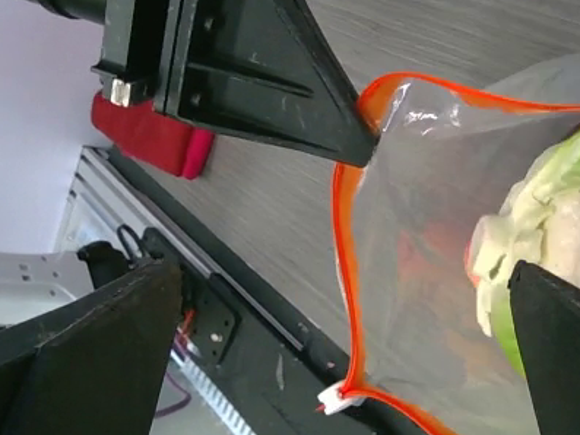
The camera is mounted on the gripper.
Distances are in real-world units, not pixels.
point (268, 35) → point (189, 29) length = 0.029 meters.
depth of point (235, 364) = 0.627 meters.
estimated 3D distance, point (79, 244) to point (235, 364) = 0.371 meters.
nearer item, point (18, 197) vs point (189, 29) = Point (189, 29).
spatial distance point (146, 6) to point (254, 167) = 0.411 meters.
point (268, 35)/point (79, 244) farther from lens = Point (79, 244).
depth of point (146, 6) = 0.204 meters.
